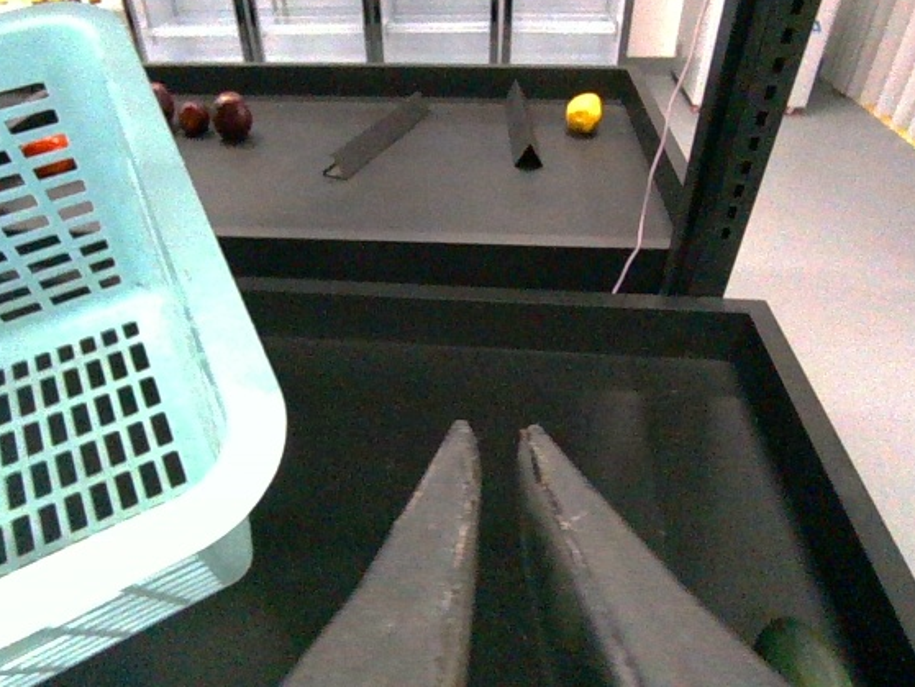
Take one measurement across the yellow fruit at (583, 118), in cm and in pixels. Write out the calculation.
Physical size ~ 8.7 cm
Endpoints: (583, 92), (583, 136)
Size in the image = 136 - 92 = 44 px
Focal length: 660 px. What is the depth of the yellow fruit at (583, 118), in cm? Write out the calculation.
Distance = focal length * physical size / size in the image = 660 * 8.7 / 44 = 130.5 cm
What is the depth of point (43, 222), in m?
0.38
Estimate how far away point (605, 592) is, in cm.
6.6
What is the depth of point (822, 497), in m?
0.54
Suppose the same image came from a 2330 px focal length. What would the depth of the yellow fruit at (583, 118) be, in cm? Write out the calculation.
Distance = focal length * physical size / size in the image = 2330 * 8.7 / 44 = 460.7 cm
